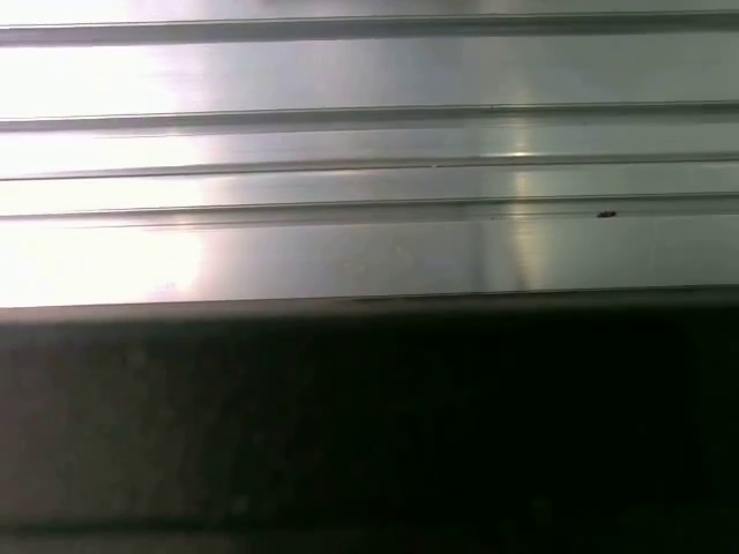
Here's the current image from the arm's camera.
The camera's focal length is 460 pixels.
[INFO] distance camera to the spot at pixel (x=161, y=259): 20.1 centimetres
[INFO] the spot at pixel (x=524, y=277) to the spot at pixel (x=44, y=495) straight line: 20.7 centimetres
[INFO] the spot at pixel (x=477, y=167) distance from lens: 20.1 centimetres
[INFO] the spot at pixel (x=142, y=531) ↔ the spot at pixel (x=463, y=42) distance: 23.2 centimetres
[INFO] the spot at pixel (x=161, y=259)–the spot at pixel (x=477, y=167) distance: 14.5 centimetres
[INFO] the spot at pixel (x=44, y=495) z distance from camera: 16.6 centimetres
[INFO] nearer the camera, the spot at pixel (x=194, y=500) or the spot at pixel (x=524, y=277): The spot at pixel (x=194, y=500)
